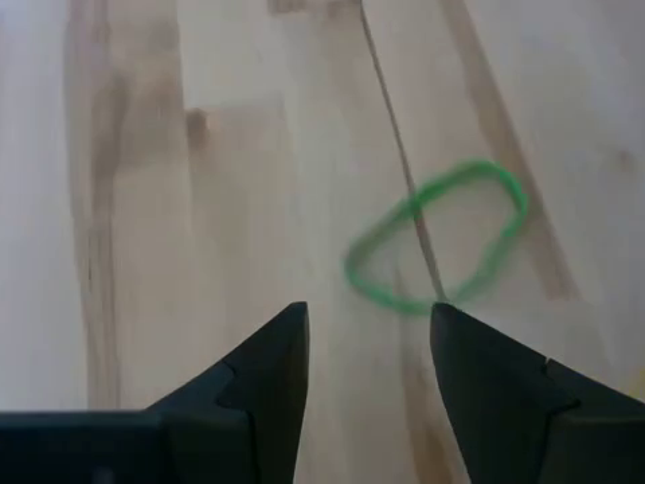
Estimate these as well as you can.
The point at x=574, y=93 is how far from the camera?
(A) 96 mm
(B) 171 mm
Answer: (B)
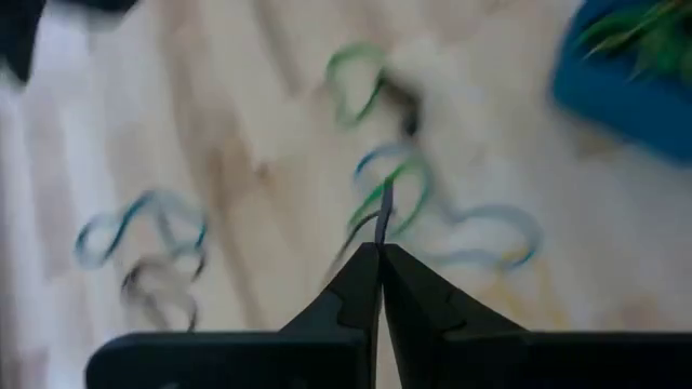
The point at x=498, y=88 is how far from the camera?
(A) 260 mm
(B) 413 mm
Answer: (A)
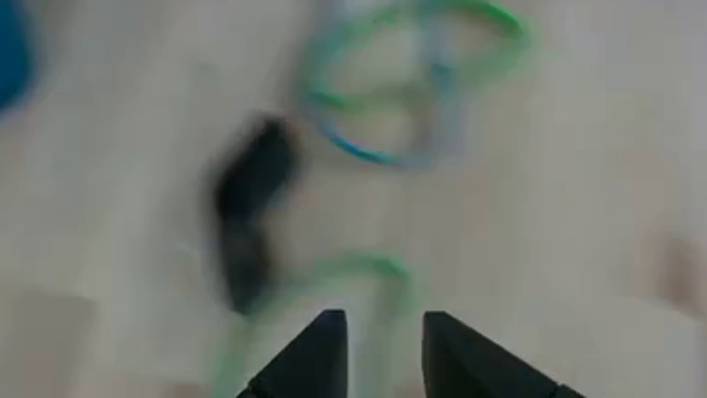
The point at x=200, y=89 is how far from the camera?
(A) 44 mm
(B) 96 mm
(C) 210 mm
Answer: (C)
